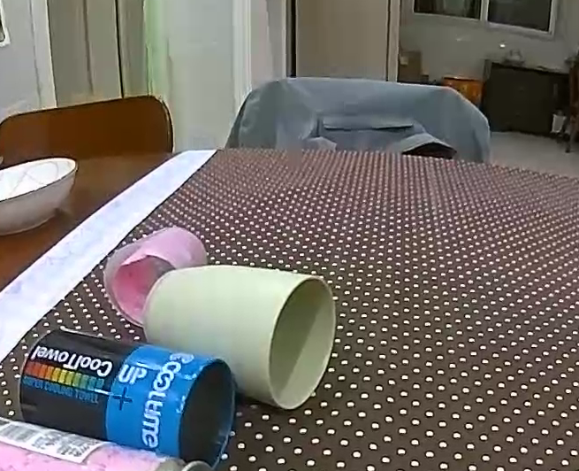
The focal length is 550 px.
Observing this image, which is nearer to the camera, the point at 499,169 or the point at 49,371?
the point at 49,371

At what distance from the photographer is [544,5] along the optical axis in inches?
171.98

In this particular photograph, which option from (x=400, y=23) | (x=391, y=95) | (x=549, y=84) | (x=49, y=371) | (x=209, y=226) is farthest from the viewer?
(x=400, y=23)

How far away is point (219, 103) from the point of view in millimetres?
2456

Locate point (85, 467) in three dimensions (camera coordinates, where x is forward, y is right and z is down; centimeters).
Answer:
(19.0, -8.3, 8.6)

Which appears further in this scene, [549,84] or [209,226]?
[549,84]

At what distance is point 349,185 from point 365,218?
106 millimetres

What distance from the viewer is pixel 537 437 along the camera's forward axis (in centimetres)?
28.2

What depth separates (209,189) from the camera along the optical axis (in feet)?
2.296

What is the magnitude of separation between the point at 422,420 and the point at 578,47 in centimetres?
521.7

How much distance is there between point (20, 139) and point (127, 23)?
140.7 cm

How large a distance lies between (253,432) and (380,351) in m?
0.113

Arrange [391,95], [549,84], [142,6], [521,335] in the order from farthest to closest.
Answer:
1. [549,84]
2. [142,6]
3. [391,95]
4. [521,335]

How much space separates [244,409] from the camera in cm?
31.5

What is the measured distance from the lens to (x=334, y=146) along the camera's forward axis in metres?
1.029

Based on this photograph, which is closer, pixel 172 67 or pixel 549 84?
pixel 172 67

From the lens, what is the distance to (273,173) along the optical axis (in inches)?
29.58

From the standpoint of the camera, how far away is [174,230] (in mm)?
436

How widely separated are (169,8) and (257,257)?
212.4 centimetres

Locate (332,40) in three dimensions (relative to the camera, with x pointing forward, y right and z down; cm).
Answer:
(374.9, 27.9, -142.1)

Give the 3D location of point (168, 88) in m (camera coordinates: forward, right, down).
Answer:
(2.387, -0.545, -0.684)

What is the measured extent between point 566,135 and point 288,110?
3977mm

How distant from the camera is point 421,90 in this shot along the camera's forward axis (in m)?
1.052
